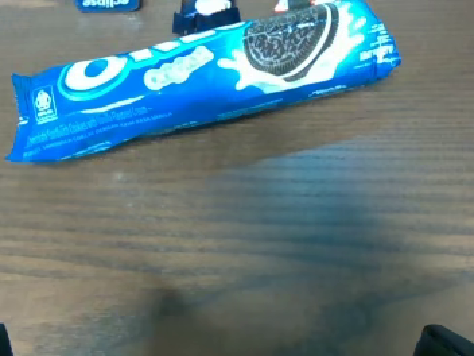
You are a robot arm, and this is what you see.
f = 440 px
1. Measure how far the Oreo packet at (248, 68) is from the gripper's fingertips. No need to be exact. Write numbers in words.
thirteen centimetres
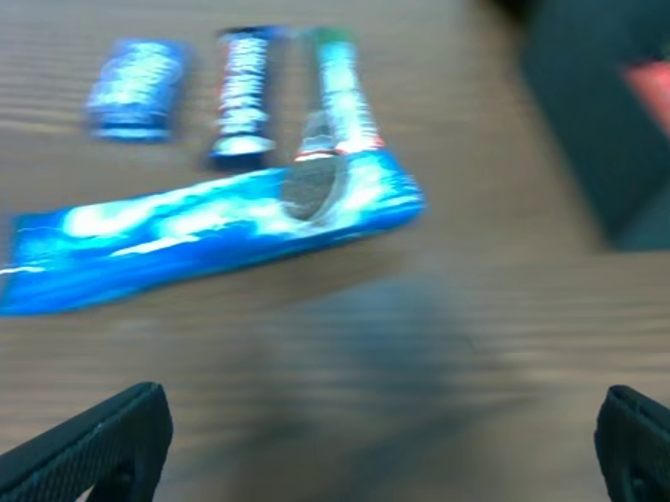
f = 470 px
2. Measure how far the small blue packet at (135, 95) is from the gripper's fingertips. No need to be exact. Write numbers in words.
twenty-five centimetres
